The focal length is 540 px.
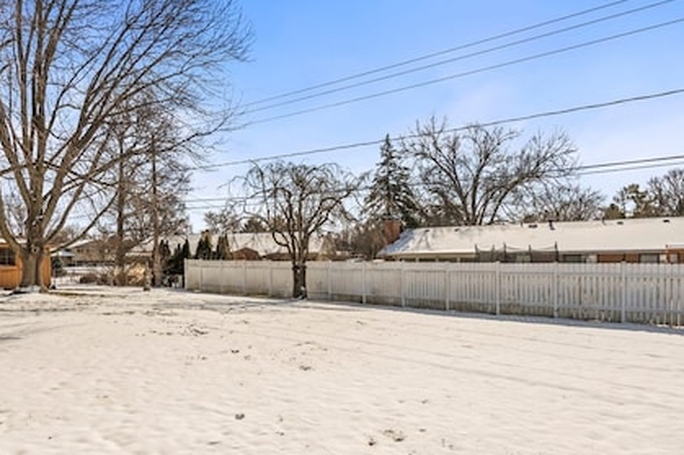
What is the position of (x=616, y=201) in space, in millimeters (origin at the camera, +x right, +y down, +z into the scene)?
(25542, -2293, 51229)

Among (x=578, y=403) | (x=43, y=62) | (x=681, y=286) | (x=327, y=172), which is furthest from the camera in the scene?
(x=327, y=172)

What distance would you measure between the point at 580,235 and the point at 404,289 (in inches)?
569

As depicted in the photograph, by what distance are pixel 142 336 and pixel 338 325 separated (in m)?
4.30

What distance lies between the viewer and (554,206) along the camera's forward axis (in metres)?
47.1

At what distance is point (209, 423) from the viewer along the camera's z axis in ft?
15.5

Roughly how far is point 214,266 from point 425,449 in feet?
70.7

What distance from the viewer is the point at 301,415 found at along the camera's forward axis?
5.03 metres

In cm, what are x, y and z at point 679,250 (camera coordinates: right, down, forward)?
(1464, 106, 2376)

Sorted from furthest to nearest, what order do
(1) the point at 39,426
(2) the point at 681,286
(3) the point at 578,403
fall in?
(2) the point at 681,286, (3) the point at 578,403, (1) the point at 39,426

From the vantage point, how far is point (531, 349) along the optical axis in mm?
8804

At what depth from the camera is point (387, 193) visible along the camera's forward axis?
139 feet

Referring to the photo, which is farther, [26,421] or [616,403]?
[616,403]

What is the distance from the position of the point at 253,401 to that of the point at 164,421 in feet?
3.33

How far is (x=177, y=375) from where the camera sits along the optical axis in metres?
6.46

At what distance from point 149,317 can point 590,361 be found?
9.74 m

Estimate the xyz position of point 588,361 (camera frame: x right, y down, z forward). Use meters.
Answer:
(3.59, 1.97, 7.81)

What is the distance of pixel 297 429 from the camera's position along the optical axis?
181 inches

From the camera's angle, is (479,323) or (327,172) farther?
(327,172)

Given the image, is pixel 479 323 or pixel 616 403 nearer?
pixel 616 403

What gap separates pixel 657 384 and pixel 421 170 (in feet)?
122

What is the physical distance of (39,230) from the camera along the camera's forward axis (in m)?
20.2

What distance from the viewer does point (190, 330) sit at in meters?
10.6
